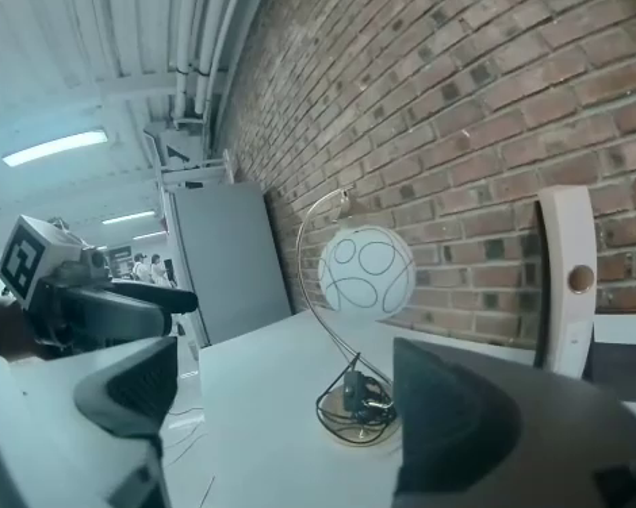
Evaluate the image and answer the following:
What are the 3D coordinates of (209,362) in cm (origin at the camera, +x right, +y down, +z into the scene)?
(-38.0, 40.3, 62.6)

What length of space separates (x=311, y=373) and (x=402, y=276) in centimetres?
41.5

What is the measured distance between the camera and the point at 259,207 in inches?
43.13

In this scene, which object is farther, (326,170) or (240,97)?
(240,97)

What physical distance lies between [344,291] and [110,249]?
438.2 centimetres

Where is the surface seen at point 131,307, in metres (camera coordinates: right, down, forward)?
(-0.129, 0.040, 0.106)

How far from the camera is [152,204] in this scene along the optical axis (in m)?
2.81

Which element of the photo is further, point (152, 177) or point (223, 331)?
point (152, 177)

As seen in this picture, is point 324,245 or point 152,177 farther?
point 152,177

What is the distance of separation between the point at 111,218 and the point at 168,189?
2.75 meters

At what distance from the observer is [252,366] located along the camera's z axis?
0.58m

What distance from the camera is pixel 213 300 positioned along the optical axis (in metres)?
0.92

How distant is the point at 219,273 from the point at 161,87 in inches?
68.37

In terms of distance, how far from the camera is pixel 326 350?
24.06 inches

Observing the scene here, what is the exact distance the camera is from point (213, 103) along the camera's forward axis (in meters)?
1.56

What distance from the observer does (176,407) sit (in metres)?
1.18

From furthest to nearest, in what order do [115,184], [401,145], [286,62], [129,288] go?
[115,184] > [286,62] > [401,145] > [129,288]

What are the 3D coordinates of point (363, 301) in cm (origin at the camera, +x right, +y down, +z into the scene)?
(5.2, 5.5, 23.4)

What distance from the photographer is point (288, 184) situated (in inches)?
38.60

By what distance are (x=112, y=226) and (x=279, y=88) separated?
3.82m

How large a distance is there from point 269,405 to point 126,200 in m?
4.01

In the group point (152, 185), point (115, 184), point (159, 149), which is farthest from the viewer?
point (152, 185)

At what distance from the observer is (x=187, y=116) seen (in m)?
1.45
